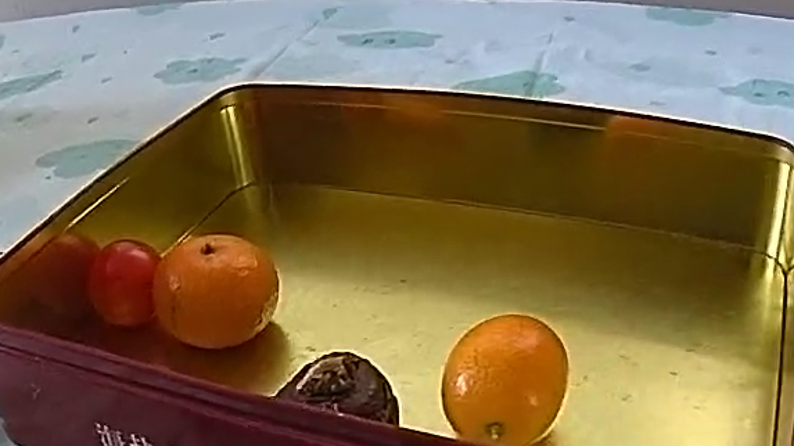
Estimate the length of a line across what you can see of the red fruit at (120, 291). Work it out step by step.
Real span ≈ 3.1 cm
Edge pixels: (118, 325), (125, 238)
Span in pixels = √((125 − 118)² + (325 − 238)²) = 87 px
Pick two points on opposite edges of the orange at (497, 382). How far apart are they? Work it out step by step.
Real span ≈ 3.4 cm
Edge pixels: (442, 382), (567, 382)
Span in pixels = 567 − 442 = 125 px
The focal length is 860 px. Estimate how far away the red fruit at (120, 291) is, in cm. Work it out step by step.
Depth = focal length × real span ÷ span in pixels = 860 × 3.1 ÷ 87 = 30.6 cm
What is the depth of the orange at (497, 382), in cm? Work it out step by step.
Depth = focal length × real span ÷ span in pixels = 860 × 3.4 ÷ 125 = 23.4 cm
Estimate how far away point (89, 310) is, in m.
0.308
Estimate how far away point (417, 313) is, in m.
0.296
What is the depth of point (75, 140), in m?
0.475
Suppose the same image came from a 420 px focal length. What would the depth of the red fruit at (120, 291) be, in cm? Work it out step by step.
Depth = focal length × real span ÷ span in pixels = 420 × 3.1 ÷ 87 = 15.0 cm
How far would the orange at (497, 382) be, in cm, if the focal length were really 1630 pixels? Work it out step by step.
Depth = focal length × real span ÷ span in pixels = 1630 × 3.4 ÷ 125 = 44.3 cm
